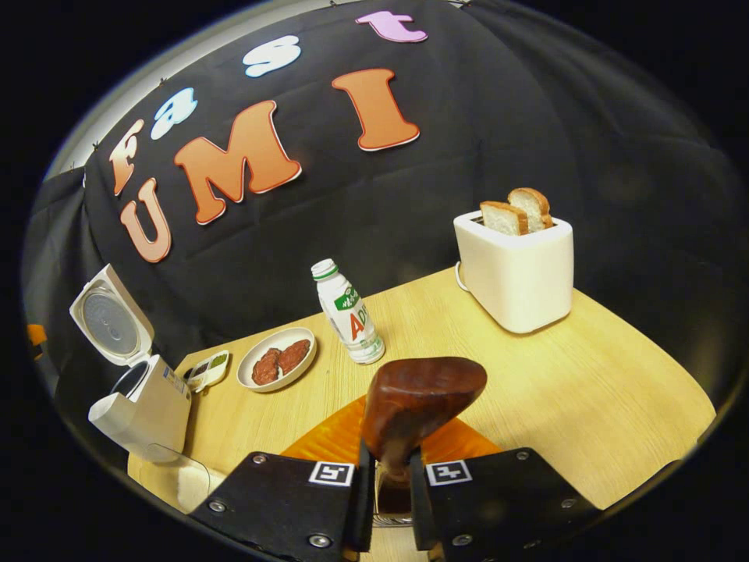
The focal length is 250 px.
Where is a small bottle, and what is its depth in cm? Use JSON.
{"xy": [347, 313], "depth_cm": 35.3}
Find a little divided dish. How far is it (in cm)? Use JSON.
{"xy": [207, 370], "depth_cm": 51.6}
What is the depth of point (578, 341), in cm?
26.8
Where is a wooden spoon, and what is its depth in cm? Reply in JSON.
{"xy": [423, 397], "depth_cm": 6.4}
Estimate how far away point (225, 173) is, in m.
0.519
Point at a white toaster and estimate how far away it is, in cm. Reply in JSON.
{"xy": [516, 269], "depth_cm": 27.4}
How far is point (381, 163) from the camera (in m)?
0.555
